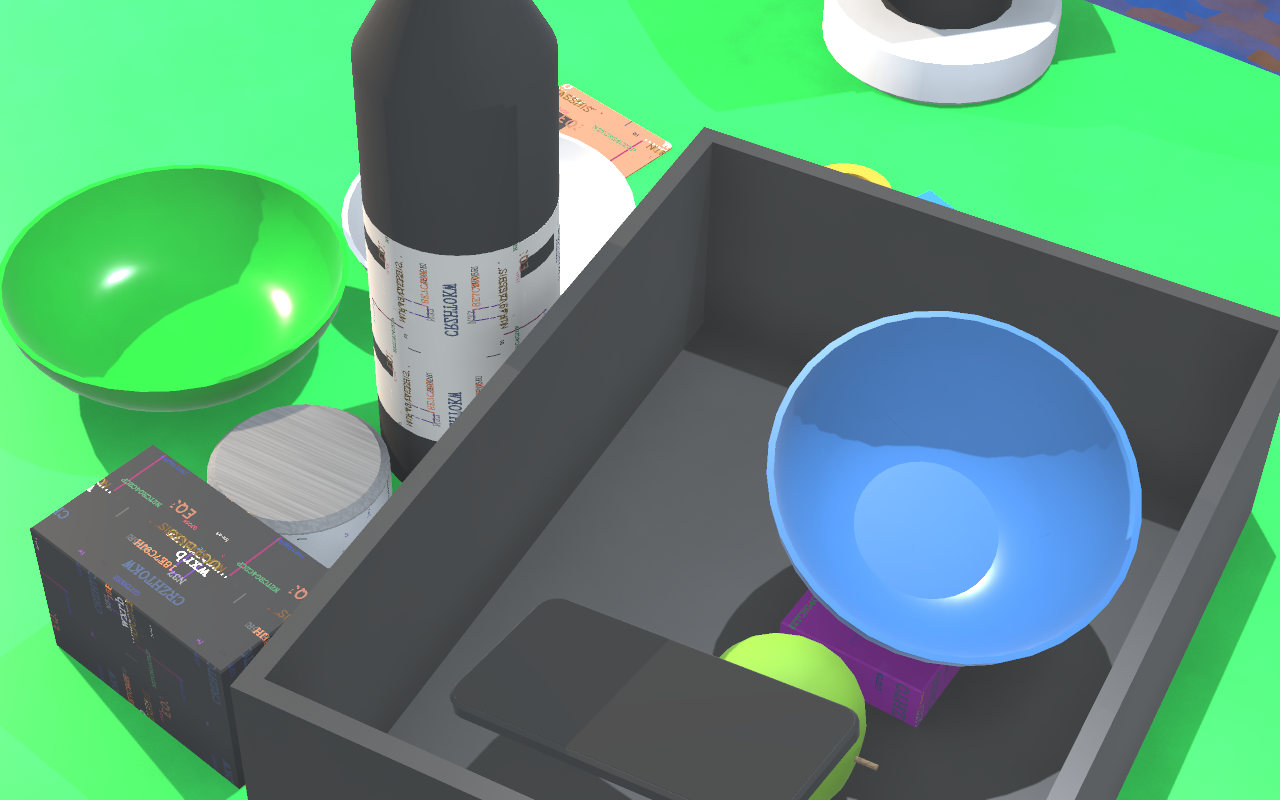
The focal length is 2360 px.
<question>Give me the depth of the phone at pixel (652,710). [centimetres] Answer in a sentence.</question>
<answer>Along the camera's viewing axis, the phone at pixel (652,710) is 93.3 centimetres out.</answer>
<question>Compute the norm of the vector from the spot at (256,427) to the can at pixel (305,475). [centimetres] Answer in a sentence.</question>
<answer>The spot at (256,427) and the can at pixel (305,475) are 4.1 centimetres apart.</answer>
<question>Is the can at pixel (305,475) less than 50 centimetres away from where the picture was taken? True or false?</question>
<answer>false</answer>
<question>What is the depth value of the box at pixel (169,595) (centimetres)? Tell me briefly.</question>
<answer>The depth of the box at pixel (169,595) is 97.9 centimetres.</answer>
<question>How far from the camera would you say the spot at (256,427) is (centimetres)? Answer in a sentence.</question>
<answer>The spot at (256,427) appears at a camera distance of 111.3 centimetres.</answer>
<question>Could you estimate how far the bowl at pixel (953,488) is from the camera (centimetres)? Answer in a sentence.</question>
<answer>The z-distance from the camera to the bowl at pixel (953,488) is 106.9 centimetres.</answer>
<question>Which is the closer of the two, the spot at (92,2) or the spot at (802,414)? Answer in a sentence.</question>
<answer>Between the spot at (92,2) and the spot at (802,414), the lens is nearest to the spot at (802,414).</answer>
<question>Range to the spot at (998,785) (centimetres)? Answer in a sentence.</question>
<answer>The camera is separated from the spot at (998,785) by 100.9 centimetres.</answer>
